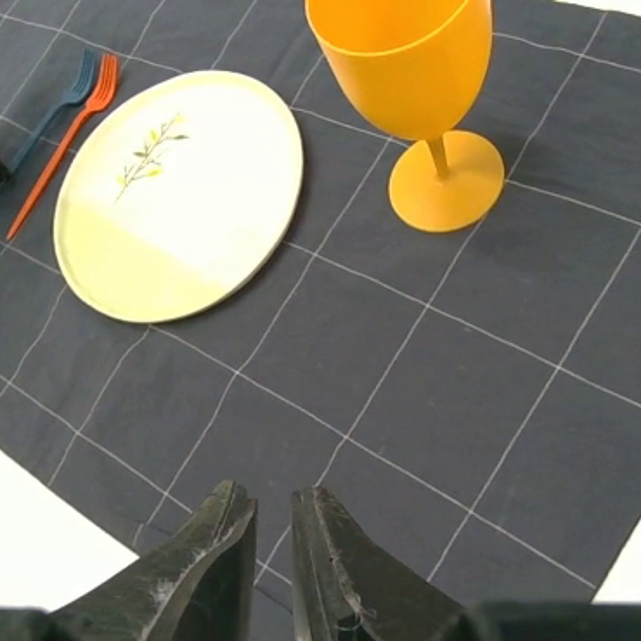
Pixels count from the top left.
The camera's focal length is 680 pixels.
For the plate, is its width over 0.09 m? Return a boolean. True
Estimate, in the real 3D scene, the distance from the placemat at (492,385) to the orange fork at (104,90). 0.416 m.
What's the distance to the placemat from the camera position? 0.401 m.
Need depth of the plate from the camera. 0.513 m.
